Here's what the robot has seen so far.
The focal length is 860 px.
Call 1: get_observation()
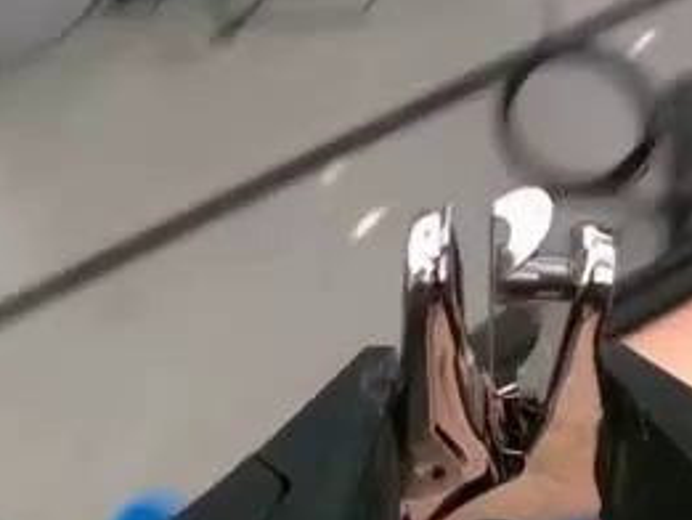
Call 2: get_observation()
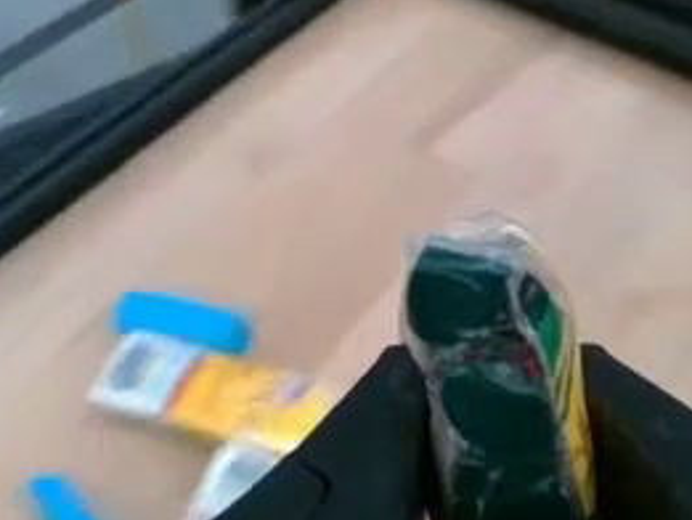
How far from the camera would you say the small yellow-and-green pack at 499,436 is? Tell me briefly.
It's about 0.08 metres away.
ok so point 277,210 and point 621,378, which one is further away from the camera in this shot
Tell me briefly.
Probably point 277,210.
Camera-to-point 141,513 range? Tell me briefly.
Looks like 0.34 metres.
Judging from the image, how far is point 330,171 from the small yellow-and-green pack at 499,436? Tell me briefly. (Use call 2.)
They're about 0.39 metres apart.
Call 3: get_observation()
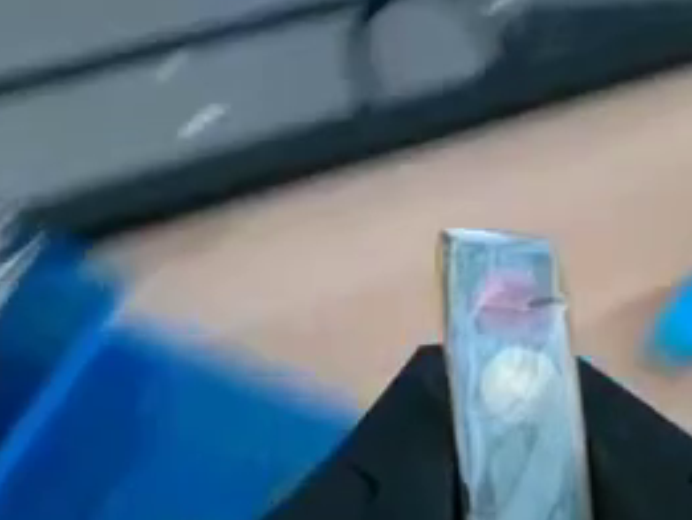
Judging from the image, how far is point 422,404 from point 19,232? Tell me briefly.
approx 0.24 metres
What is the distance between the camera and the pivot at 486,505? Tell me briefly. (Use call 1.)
The pivot at 486,505 sits about 0.11 metres away.
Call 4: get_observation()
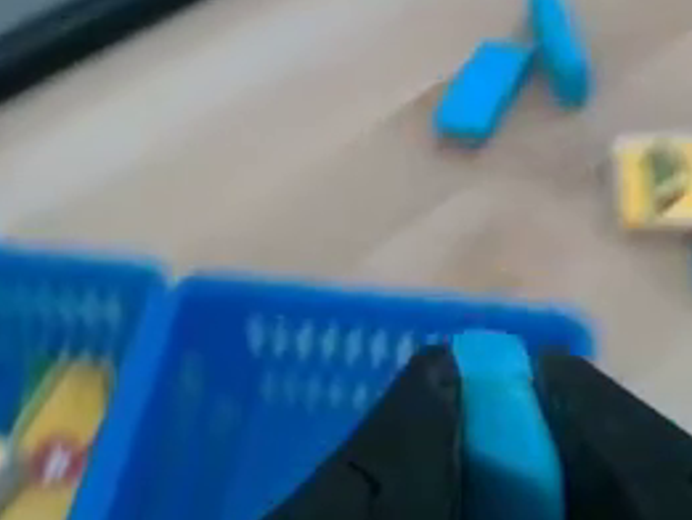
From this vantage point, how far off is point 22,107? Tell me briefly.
Looks like 0.37 metres.
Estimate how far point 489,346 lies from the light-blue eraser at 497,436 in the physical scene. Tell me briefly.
It comes to 0.02 metres.
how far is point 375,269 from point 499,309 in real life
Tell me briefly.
Around 0.09 metres.
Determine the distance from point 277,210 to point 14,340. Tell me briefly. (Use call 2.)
It comes to 0.14 metres.
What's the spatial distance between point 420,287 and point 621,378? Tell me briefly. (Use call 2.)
My estimate is 0.03 metres.
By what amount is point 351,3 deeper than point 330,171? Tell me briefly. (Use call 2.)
I'd say 0.10 metres.
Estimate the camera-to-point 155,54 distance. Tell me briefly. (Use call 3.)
Point 155,54 sits about 1.74 metres away.
